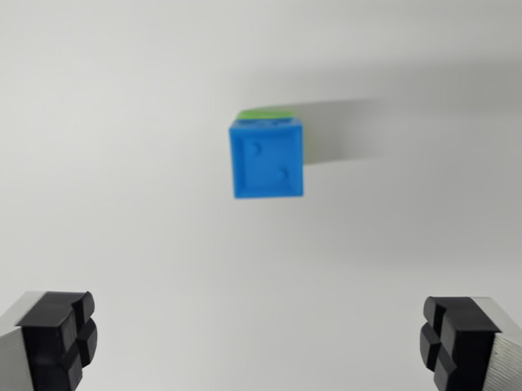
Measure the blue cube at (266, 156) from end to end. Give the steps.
True size: about 6.3 cm
Opposite edges: (265, 119), (268, 196)
Size in the image = sqrt((268 - 265)^2 + (196 - 119)^2) = 77 px
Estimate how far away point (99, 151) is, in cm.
40.8
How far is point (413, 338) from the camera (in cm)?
46.3
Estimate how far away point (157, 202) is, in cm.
42.2
